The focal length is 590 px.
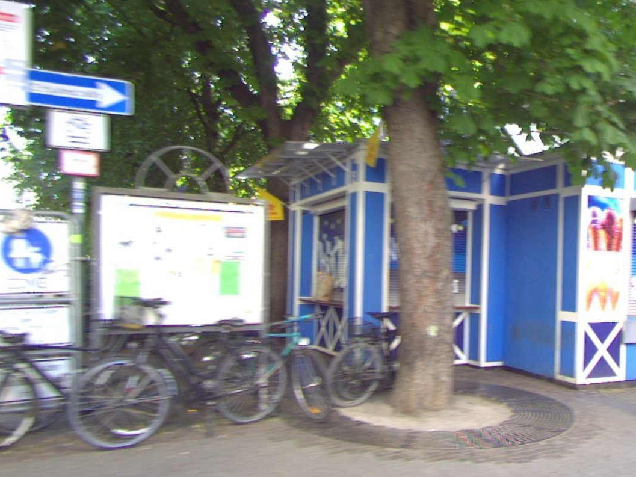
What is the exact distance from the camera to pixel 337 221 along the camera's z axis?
30.8 feet

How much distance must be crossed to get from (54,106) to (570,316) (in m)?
5.93

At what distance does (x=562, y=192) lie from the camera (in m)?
7.34

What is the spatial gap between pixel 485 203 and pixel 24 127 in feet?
41.0

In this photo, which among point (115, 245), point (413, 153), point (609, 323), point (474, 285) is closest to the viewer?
point (115, 245)

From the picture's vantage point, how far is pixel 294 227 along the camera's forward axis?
10409 mm

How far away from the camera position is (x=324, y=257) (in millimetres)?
10143

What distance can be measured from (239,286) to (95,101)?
196 cm

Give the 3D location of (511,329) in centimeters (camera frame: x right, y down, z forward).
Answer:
(280, 126, 823)

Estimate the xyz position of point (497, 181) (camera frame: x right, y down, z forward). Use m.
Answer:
(2.66, -0.84, 8.59)

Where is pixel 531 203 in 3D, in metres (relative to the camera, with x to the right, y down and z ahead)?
(2.96, -0.49, 7.94)

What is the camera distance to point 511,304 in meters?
8.21

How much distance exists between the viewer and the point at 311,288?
9.60 metres

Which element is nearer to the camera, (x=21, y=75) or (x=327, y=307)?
(x=21, y=75)

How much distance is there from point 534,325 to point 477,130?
9.56 ft

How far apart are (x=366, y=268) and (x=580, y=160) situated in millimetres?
2994

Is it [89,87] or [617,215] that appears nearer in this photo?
[89,87]

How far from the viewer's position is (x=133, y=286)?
5.42 m

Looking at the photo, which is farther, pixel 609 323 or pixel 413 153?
pixel 609 323

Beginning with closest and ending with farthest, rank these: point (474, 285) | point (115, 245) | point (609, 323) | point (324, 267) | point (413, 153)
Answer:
1. point (115, 245)
2. point (413, 153)
3. point (609, 323)
4. point (474, 285)
5. point (324, 267)

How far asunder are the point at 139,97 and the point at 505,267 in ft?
17.4

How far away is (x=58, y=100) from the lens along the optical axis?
562cm

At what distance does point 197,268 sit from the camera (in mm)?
5645
